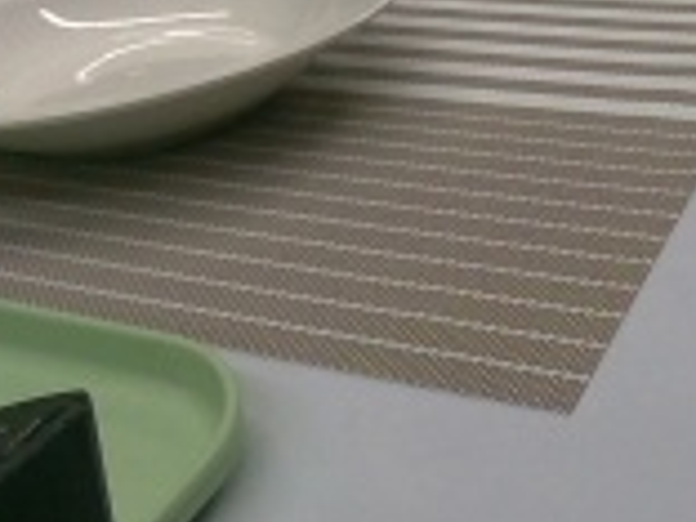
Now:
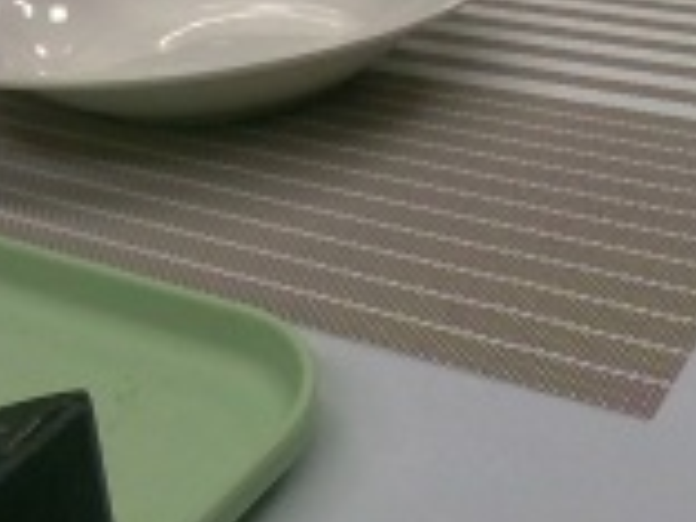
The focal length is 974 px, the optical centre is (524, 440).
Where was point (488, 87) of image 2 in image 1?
[405, 96]
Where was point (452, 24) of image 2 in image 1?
[367, 36]
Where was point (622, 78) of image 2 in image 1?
[538, 77]
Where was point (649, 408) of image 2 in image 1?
[569, 403]
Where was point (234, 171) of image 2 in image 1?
[157, 200]
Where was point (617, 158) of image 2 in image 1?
[534, 158]
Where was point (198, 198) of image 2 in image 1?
[122, 229]
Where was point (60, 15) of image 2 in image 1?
out of view
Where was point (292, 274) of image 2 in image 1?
[217, 298]
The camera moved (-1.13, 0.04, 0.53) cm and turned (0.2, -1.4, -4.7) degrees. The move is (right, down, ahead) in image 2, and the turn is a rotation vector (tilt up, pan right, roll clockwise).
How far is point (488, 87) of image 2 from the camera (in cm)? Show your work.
In image 1: (405, 96)
Lens distortion: small
Without the rotation = (405, 96) rotated by (-0.2, 1.4, 4.7) degrees = (458, 93)
Shift in x = 458 - 488 = -30 px
Pixels from centre = 458 - 524 = -66 px
Depth = (focal length × move right - pixels from centre × move ahead) / shift = (974 × (-1.13) - (-66) × 0.53) / (-30) = (-1100.62 - (-34.98)) / (-30) = -1065.64 / (-30) = 35.5 cm
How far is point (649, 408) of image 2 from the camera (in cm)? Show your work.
In image 1: (569, 403)
Lens distortion: small
Without the rotation = (569, 403) rotated by (-0.2, 1.4, 4.7) degrees = (596, 411)
Shift in x = 596 - 649 = -53 px
Pixels from centre = 596 - 524 = 72 px
Depth = (focal length × move right - pixels from centre × move ahead) / shift = (974 × (-1.13) - 72 × 0.53) / (-53) = (-1100.62 - 38.16) / (-53) = -1138.78 / (-53) = 21.5 cm
